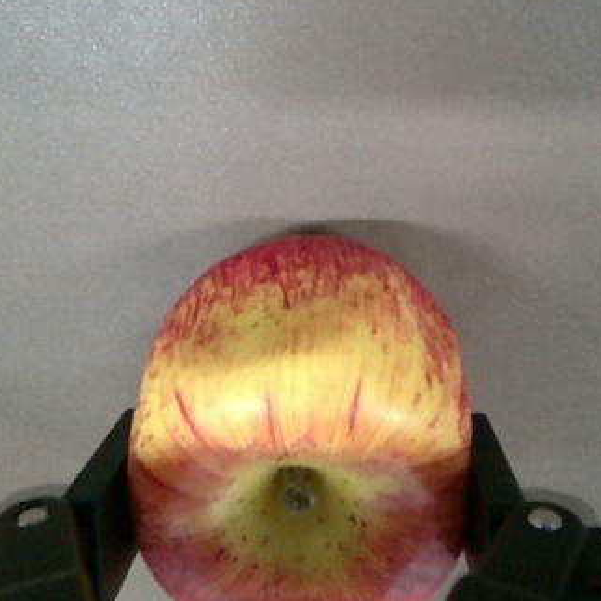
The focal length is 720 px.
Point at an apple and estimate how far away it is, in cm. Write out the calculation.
Position in the image: (300, 440)
Edges: (131, 434), (469, 434)
Span in pixels = 469 - 131 = 338 px
Physical span ≈ 6.0 cm
Depth = focal length · physical span / span in pixels = 720 · 6.0 / 338 = 12.8 cm
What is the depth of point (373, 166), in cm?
17.3
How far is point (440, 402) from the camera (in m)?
0.124
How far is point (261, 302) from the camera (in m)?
0.135
